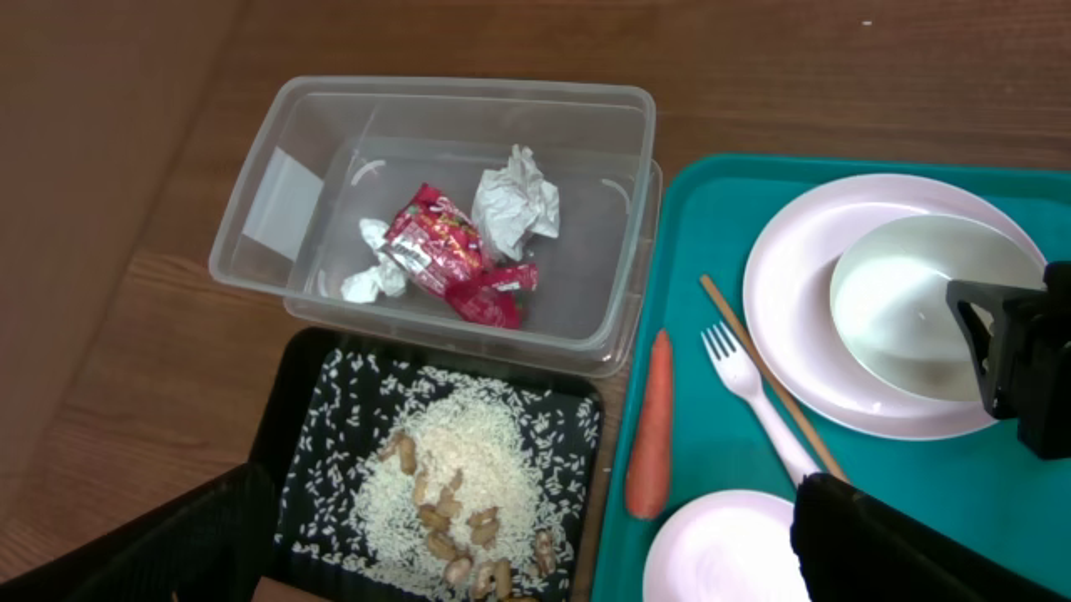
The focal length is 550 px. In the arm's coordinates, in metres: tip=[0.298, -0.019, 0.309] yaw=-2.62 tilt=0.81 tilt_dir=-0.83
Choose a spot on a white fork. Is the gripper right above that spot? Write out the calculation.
White fork: pixel (733, 367)
Where the gripper would land: (632, 492)
Error right in the picture ≈ 0.075 m
Error up in the picture ≈ 0.084 m
Picture right, in the arm's axes = (cos(yaw), sin(yaw)) = (cos(-2.62), sin(-2.62)) = (-0.867, -0.498)
Picture up, in the arm's axes = (-sin(yaw), cos(yaw)) = (0.498, -0.867)
Move = error right · picture right + error up · picture up = 0.075 · (-0.867, -0.498) + 0.084 · (0.498, -0.867) = (-0.023, -0.110) m
Goal = tip + move = (0.298, -0.019) + (-0.023, -0.110) = (0.275, -0.129) m
Length of the move = √((-0.023)² + (-0.110)²) = 0.112 m
Lined up (within 0.02 m)? 0.112 ≥ 0.02, so no
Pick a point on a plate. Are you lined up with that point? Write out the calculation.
Plate: pixel (805, 239)
Where the gripper would land: (632, 492)
Error right in the picture ≈ 0.134 m
Error up in the picture ≈ 0.175 m
Picture right, in the arm's axes = (cos(yaw), sin(yaw)) = (cos(-2.62), sin(-2.62)) = (-0.867, -0.498)
Picture up, in the arm's axes = (-sin(yaw), cos(yaw)) = (0.498, -0.867)
Move = error right · picture right + error up · picture up = 0.134 · (-0.867, -0.498) + 0.175 · (0.498, -0.867) = (-0.029, -0.218) m
Goal = tip + move = (0.298, -0.019) + (-0.029, -0.218) = (0.269, -0.237) m
Length of the move = √((-0.029)² + (-0.218)²) = 0.220 m
Lined up (within 0.02 m)? 0.220 ≥ 0.02, so no
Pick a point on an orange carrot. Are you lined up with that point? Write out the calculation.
Orange carrot: pixel (653, 445)
Where the gripper would land: (632, 492)
Error right in the picture ≈ 0.016 m
Error up in the picture ≈ 0.030 m
Picture right, in the arm's axes = (cos(yaw), sin(yaw)) = (cos(-2.62), sin(-2.62)) = (-0.867, -0.498)
Picture up, in the arm's axes = (-sin(yaw), cos(yaw)) = (0.498, -0.867)
Move = error right · picture right + error up · picture up = 0.016 · (-0.867, -0.498) + 0.030 · (0.498, -0.867) = (0.001, -0.034) m
Goal = tip + move = (0.298, -0.019) + (0.001, -0.034) = (0.299, -0.053) m
Length of the move = √(0.001² + (-0.034)²) = 0.034 m
Lined up (within 0.02 m)? 0.034 ≥ 0.02, so no
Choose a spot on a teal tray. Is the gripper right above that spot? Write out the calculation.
Teal tray: pixel (968, 484)
Where the gripper would land: (632, 492)
Error right in the picture ≈ 0.207 m
Error up in the picture ≈ 0.005 m
Picture right, in the arm's axes = (cos(yaw), sin(yaw)) = (cos(-2.62), sin(-2.62)) = (-0.867, -0.498)
Picture up, in the arm's axes = (-sin(yaw), cos(yaw)) = (0.498, -0.867)
Move = error right · picture right + error up · picture up = 0.207 · (-0.867, -0.498) + 0.005 · (0.498, -0.867) = (-0.177, -0.107) m
Goal = tip + move = (0.298, -0.019) + (-0.177, -0.107) = (0.121, -0.126) m
Length of the move = √((-0.177)² + (-0.107)²) = 0.207 m
Lined up (within 0.02 m)? 0.207 ≥ 0.02, so no
